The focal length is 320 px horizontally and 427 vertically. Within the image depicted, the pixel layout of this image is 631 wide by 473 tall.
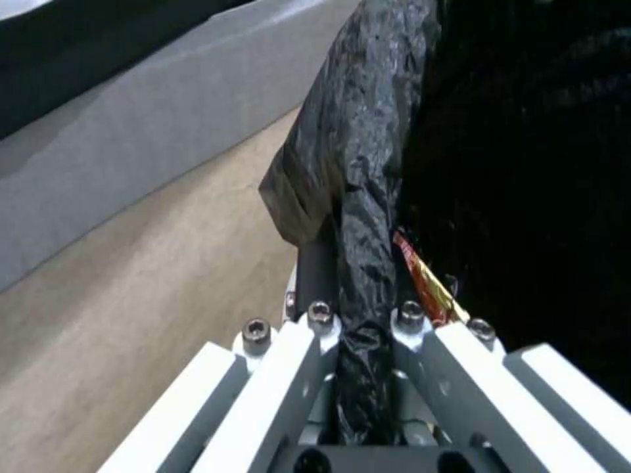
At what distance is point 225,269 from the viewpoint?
501mm

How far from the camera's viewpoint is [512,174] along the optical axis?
8.96 inches

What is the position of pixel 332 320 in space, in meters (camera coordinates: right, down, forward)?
(0.005, 0.020, 0.099)

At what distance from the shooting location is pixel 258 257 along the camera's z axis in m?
0.518

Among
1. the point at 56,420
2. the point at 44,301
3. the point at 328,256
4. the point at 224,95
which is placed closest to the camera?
the point at 328,256

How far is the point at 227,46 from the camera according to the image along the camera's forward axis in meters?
0.500

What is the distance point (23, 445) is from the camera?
0.366 m

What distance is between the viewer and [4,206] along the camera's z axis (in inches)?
15.31

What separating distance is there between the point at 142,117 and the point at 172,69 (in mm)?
68

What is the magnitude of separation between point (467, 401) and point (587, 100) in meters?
0.189

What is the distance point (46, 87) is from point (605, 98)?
1.627ft

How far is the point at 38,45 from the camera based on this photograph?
31.8cm

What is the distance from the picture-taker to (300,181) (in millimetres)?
150

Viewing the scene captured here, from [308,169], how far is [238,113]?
19.18 inches

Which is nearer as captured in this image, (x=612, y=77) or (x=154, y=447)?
(x=154, y=447)

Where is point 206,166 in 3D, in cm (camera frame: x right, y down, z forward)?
(-20.4, -9.7, 59.3)

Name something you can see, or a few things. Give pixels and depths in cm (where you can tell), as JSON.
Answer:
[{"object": "trash bin", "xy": [368, 132], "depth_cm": 11.2}, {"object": "gold-red wrapper", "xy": [424, 283]}]
